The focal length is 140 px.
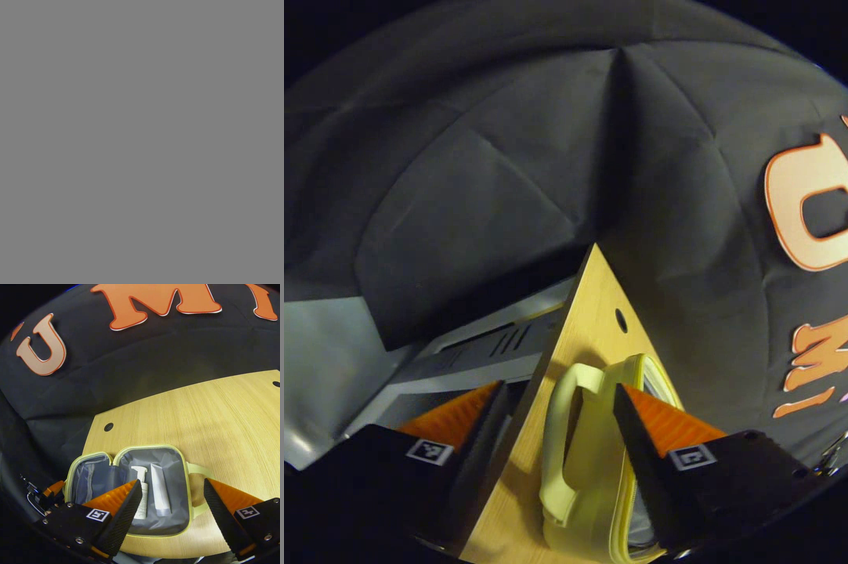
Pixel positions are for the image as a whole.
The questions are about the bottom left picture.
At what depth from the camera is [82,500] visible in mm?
354

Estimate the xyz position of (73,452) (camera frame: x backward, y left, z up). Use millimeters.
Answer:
(-873, 507, -226)

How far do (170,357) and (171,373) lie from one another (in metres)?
0.082

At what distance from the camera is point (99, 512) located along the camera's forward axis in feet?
0.243

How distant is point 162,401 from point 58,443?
0.761 metres

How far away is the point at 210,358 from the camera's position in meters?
0.395

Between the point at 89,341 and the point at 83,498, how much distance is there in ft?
1.909

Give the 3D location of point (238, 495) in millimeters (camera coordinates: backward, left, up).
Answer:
(-76, -83, -74)

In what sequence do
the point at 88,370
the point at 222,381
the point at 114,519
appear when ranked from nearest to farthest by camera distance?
the point at 114,519 < the point at 88,370 < the point at 222,381

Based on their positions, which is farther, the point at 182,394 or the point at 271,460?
the point at 182,394

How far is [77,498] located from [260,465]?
24.05 inches

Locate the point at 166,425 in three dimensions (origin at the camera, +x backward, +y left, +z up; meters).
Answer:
(-0.481, -0.099, -0.009)

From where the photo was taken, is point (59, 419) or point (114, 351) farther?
point (59, 419)

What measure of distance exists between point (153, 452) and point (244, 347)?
572mm

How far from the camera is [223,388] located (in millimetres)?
473

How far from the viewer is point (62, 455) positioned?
0.820 metres

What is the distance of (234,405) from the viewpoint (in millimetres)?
398

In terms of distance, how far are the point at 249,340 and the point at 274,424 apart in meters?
0.384

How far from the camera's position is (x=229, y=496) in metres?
0.079

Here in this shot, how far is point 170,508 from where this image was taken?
24.7 cm

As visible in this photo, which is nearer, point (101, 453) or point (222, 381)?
point (101, 453)

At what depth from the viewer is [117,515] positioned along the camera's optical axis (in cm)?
7.7

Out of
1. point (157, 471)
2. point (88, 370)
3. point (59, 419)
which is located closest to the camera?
point (157, 471)
